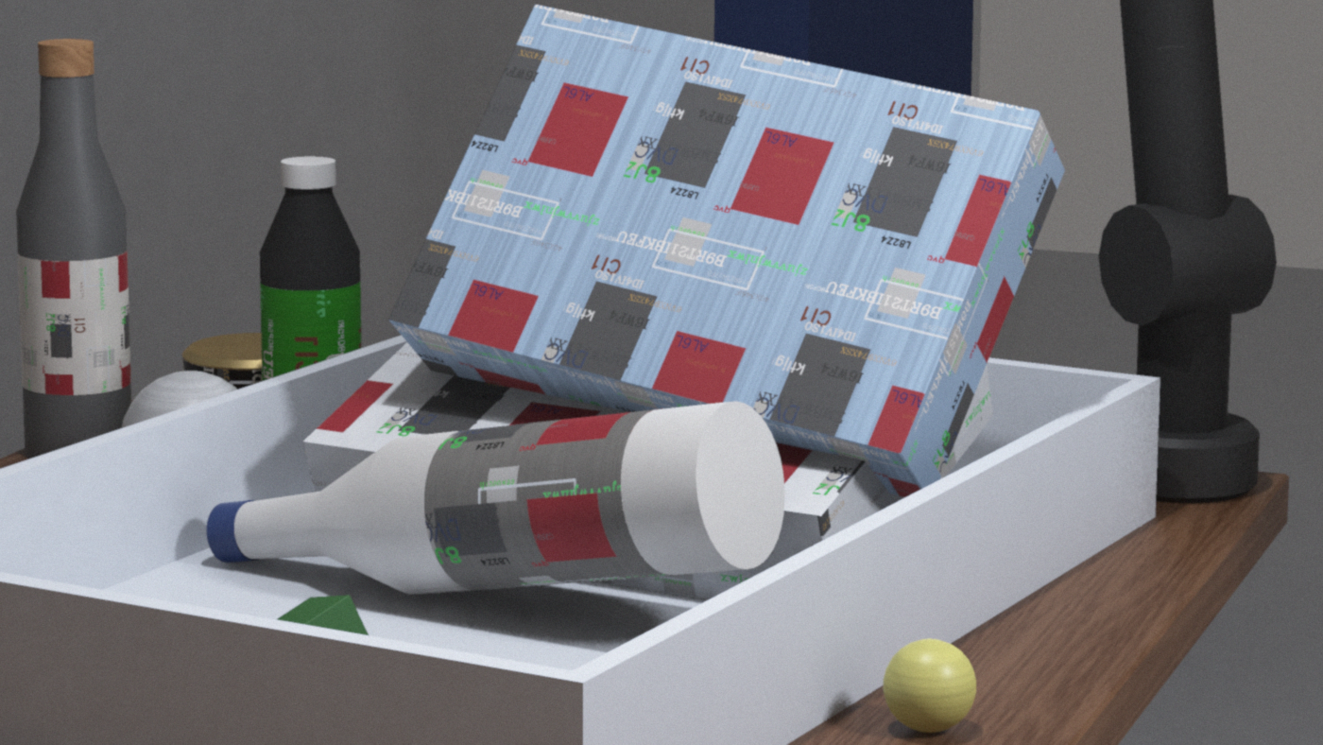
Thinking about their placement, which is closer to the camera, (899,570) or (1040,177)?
(899,570)

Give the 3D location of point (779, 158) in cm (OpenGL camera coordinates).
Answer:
(5.8, 10.5, -175.9)

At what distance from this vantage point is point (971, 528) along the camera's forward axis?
1667 mm

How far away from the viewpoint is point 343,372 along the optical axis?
6.217 ft

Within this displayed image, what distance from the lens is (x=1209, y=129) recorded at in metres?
1.896

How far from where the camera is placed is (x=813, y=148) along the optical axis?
1.755m

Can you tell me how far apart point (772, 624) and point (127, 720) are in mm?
269

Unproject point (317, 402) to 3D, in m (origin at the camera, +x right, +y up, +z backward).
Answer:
(-0.181, -0.016, -1.876)

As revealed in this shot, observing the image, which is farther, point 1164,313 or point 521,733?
point 1164,313

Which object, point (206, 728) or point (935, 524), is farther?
point (935, 524)

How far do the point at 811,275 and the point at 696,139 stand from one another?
10.4 cm

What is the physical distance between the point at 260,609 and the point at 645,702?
35.2 cm

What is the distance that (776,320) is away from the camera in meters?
1.718

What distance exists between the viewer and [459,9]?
215.14 inches

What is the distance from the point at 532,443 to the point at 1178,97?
1.474 ft

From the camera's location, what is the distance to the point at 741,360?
171.5 cm

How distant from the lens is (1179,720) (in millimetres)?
3804
